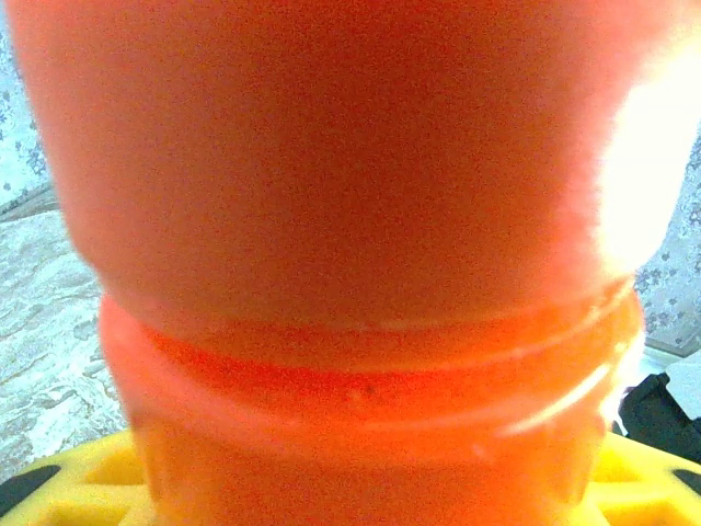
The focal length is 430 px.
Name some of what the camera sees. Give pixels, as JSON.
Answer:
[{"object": "bottle", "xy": [351, 219]}]

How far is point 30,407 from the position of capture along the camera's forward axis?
1.169ft

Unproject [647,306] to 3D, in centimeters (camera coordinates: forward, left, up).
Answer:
(66.8, -45.8, -6.7)

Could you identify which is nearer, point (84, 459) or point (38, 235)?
point (84, 459)

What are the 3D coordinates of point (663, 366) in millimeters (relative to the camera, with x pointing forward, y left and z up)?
(661, -478, -160)

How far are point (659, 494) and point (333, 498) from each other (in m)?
0.044

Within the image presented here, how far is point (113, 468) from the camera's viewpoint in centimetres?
6.6

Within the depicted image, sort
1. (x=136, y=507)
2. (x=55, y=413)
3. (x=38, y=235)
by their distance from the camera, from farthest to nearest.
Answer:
(x=38, y=235), (x=55, y=413), (x=136, y=507)

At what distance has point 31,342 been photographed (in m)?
0.402

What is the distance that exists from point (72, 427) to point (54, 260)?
0.228m

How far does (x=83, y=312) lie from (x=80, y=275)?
0.061 metres

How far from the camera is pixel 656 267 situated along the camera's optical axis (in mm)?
618

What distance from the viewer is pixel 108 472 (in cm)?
6.5

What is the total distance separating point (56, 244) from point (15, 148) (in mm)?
150

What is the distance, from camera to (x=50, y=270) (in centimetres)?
47.9

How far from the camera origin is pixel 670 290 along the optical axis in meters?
0.632

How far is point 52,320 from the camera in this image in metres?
0.428

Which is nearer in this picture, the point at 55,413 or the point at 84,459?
the point at 84,459
